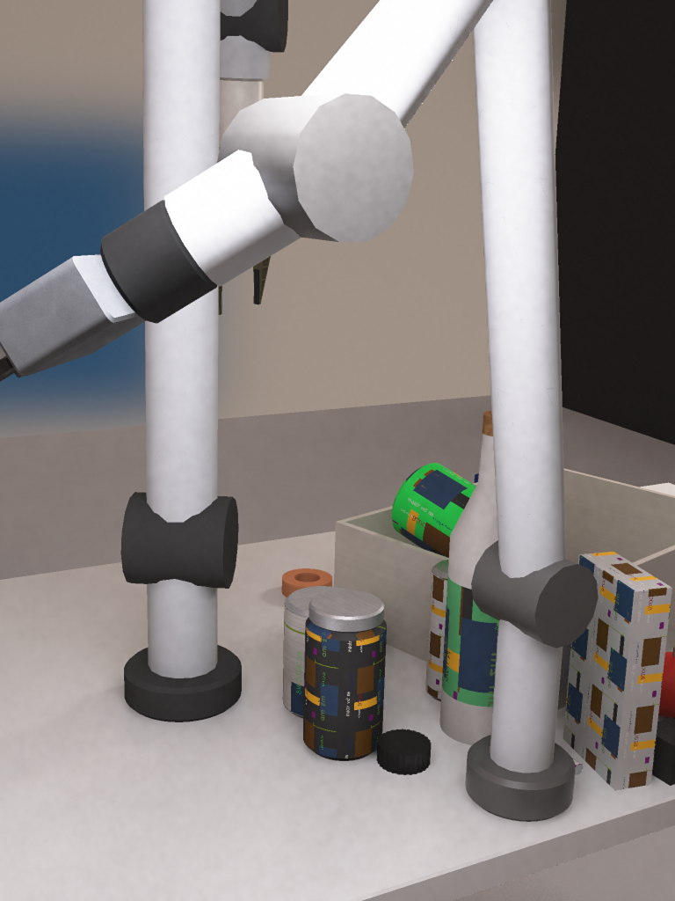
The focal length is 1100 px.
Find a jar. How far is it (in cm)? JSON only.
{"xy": [344, 674], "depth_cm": 94.0}
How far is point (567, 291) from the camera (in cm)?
634.2
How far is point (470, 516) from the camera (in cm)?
96.8
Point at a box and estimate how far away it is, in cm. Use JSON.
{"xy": [619, 672], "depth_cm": 91.5}
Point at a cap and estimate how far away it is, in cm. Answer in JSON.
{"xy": [403, 751], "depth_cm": 95.0}
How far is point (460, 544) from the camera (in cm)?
96.8
